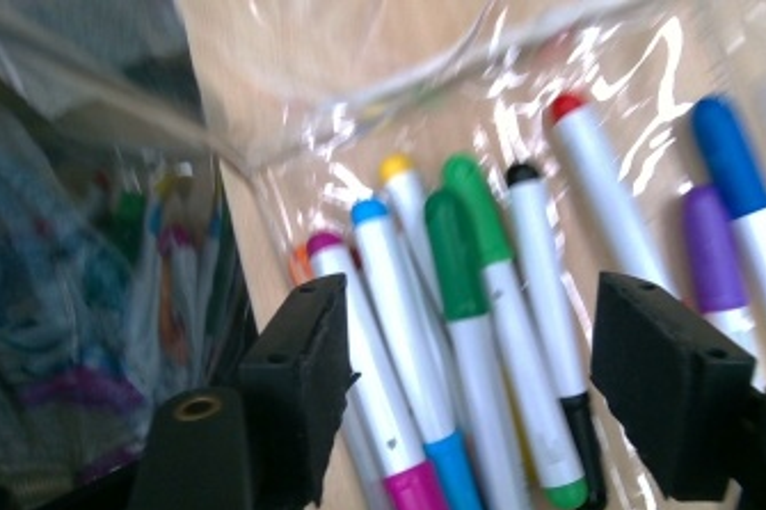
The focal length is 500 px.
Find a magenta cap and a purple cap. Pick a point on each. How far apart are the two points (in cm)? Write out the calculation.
Magenta cap: at (415, 488), depth: about 17.2 cm
Purple cap: at (716, 280), depth: about 18.2 cm
Gap in the image plane: about 13.2 cm
Depth gap = 18.2 - 17.2 = 1.0 cm
Distance = sqrt(gap in the image plane^2 + depth gap^2) = sqrt(13.2^2 + 1.0^2) = 13.2 cm
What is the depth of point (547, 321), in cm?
18.4
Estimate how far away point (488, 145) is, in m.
0.203
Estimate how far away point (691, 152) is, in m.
0.198
